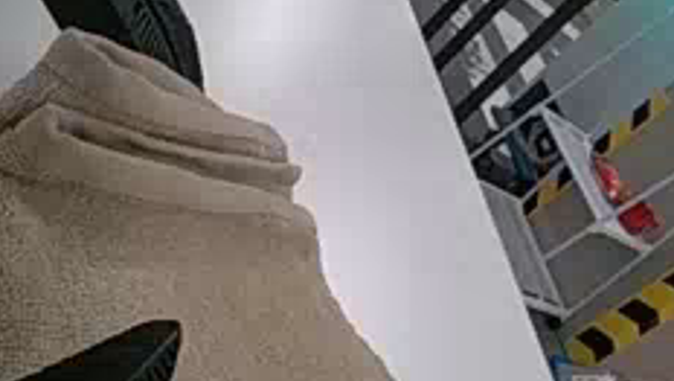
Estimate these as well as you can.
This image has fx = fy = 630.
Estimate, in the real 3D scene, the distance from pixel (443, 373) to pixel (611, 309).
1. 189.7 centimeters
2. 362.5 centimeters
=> 1.
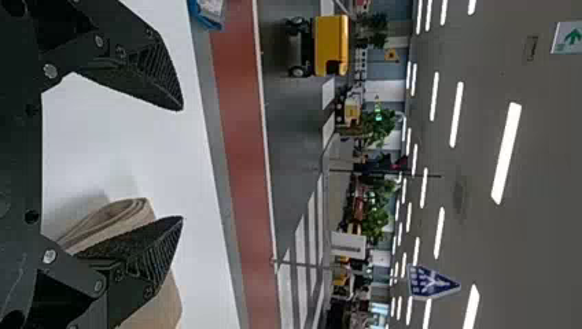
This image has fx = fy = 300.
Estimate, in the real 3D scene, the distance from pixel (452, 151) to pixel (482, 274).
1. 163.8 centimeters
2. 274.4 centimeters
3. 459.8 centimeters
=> 2.
